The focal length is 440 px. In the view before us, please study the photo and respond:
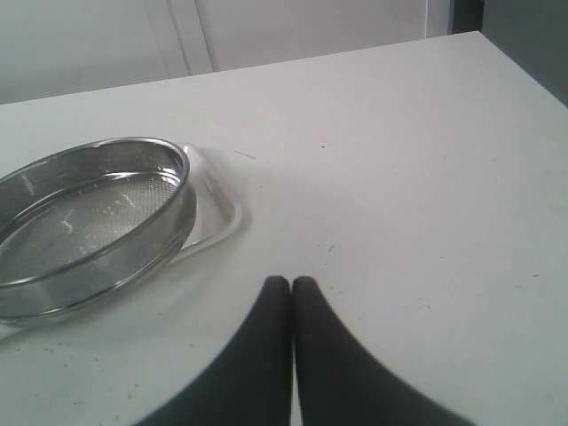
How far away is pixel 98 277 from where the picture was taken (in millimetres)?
304

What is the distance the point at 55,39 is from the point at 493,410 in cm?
119.2

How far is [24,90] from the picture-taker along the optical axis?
3.860 ft

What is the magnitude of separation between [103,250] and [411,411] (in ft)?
0.898

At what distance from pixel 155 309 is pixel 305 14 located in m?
0.882

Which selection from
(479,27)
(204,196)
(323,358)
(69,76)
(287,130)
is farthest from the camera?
(69,76)

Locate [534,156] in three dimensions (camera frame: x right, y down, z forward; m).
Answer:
(0.232, -0.035, 0.406)

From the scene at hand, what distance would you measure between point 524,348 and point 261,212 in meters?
0.229

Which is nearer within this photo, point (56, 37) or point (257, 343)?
point (257, 343)

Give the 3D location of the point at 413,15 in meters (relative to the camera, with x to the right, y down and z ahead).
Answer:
(0.305, -0.418, 1.030)

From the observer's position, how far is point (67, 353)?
314 mm

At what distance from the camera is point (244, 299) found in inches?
12.84

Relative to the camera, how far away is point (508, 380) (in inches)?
9.84

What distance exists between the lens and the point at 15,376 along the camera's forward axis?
30.5 centimetres

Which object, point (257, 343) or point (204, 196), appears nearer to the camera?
point (257, 343)

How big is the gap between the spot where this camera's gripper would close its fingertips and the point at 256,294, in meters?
0.213

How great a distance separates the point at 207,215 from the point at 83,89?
93.5cm

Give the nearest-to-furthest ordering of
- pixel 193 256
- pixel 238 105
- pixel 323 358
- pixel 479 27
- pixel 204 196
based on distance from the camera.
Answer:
pixel 323 358, pixel 193 256, pixel 204 196, pixel 238 105, pixel 479 27

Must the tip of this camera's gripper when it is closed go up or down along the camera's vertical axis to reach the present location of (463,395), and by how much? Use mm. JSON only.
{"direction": "down", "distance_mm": 79}

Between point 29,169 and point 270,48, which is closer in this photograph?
point 29,169

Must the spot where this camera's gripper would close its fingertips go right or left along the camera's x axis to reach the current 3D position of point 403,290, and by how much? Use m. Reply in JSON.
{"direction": "right", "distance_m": 0.084}

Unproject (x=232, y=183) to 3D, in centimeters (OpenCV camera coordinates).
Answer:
(-5.2, -1.2, 45.1)

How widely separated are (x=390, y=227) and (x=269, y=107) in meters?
0.278

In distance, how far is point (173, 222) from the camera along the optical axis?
344 millimetres

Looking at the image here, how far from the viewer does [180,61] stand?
3.641ft

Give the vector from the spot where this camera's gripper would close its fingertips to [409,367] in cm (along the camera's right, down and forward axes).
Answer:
(7.5, 7.0, 14.4)

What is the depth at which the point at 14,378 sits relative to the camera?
0.997 ft
